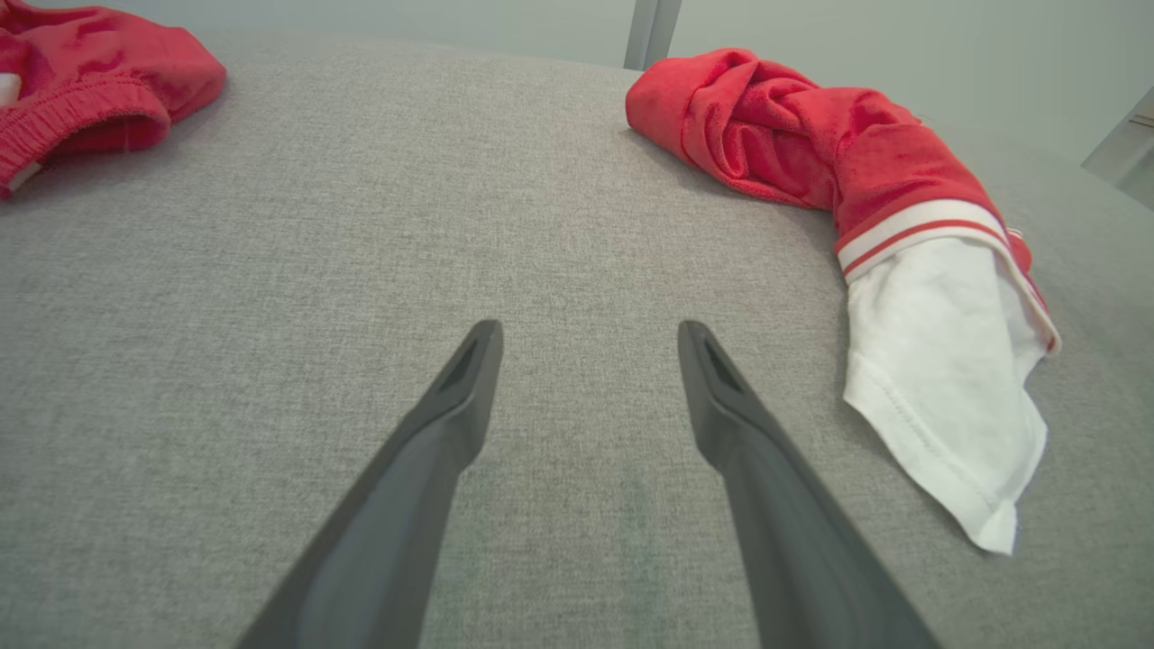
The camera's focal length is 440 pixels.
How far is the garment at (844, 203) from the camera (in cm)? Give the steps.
True size ≈ 23.9 cm
Edge pixels: (723, 49), (1041, 454)
Apparent size = √((1041 - 723)² + (454 - 49)²) = 515 px
Distance from the camera = focal length · true size / apparent size = 440 · 23.9 / 515 = 20.4 cm
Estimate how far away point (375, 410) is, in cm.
13.9
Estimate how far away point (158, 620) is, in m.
0.10
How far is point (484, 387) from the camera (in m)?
0.09
